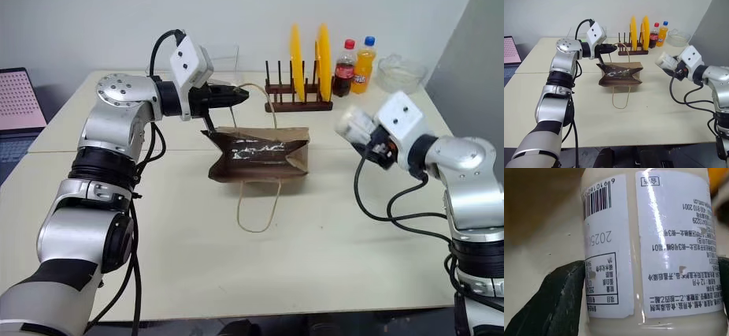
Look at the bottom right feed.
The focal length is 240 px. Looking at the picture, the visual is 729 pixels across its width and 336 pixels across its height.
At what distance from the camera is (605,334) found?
0.269 feet

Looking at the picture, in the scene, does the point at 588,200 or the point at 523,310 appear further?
the point at 588,200

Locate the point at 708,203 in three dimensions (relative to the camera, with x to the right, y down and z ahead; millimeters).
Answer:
(38, -20, 97)

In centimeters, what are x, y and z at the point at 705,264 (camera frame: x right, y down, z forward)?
(3.2, 0.5, 8.4)

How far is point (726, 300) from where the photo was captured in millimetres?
90

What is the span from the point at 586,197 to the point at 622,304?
47 millimetres

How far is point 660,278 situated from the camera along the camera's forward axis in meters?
0.078

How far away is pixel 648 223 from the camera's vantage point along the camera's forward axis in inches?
3.26

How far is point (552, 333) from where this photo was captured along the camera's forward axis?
2.58 inches

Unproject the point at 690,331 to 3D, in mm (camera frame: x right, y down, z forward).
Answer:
(23, 25, 75)

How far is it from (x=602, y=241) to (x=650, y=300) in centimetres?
2.7

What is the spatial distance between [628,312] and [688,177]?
0.055m

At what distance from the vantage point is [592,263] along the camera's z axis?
9.1 cm

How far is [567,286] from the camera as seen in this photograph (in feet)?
0.268

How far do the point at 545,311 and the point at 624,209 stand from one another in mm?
43

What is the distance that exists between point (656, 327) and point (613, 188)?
2.02 inches

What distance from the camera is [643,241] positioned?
8.2 cm

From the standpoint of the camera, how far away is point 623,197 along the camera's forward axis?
0.087m
